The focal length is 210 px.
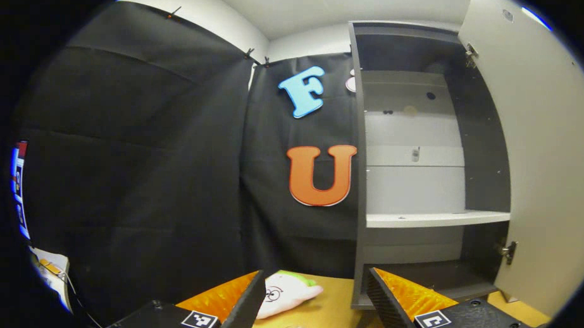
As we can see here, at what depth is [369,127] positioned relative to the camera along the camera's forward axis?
1.938 feet

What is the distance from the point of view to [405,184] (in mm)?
516

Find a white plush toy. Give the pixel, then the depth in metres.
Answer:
(285, 287), 0.439 metres

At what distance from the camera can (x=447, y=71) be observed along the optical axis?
0.495 meters

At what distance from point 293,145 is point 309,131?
0.097m

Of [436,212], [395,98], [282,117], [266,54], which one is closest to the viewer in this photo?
[436,212]

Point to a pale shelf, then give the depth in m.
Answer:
[437,219], 0.264 m

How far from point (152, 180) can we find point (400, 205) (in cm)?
86.5

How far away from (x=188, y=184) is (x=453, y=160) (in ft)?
3.139

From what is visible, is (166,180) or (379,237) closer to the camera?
(379,237)

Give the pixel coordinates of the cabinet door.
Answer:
(545, 162)

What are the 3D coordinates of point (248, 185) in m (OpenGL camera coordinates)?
(-0.198, -0.108, -0.905)

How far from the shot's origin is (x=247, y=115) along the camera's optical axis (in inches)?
39.72

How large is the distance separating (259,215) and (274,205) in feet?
0.315

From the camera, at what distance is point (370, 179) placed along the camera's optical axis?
1.820 ft

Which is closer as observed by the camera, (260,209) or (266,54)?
(260,209)

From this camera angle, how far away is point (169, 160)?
70.5 cm

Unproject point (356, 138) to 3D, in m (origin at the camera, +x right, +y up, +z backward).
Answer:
(0.260, 0.121, -0.790)

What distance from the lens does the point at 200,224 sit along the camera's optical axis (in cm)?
75.3

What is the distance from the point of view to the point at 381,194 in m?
0.535
